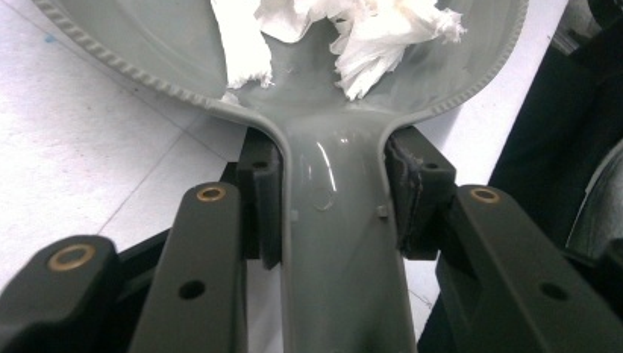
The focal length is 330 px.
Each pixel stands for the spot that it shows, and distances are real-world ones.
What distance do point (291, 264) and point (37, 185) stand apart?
0.249 feet

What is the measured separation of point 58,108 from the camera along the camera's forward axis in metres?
0.097

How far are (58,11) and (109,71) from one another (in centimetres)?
3.1

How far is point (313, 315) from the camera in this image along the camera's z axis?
76 mm

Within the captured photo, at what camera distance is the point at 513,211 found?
0.235 ft

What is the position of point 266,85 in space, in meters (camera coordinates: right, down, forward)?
(-0.015, -0.030, 0.108)

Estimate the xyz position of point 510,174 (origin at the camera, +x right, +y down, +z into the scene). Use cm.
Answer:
(15.7, -0.1, 26.0)

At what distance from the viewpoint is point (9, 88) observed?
95 mm

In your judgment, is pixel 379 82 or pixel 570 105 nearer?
pixel 379 82

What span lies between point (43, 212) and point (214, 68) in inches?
2.54

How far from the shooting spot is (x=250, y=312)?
10.1 centimetres

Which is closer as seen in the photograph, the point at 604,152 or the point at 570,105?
the point at 604,152

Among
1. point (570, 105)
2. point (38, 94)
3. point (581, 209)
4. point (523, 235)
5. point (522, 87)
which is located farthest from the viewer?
point (570, 105)

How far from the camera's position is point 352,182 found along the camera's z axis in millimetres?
88

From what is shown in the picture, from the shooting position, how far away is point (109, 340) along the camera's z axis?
5.7cm

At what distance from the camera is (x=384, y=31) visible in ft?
0.339

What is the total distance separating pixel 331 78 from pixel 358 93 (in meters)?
0.011

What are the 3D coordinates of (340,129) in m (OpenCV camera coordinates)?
(0.008, -0.013, 0.095)

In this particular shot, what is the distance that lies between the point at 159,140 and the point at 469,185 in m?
0.091

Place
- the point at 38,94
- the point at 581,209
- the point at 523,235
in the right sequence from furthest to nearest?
the point at 581,209
the point at 38,94
the point at 523,235

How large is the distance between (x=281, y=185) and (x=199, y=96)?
30 millimetres

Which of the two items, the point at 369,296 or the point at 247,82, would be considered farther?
the point at 247,82

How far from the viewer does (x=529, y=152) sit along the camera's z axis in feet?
0.880
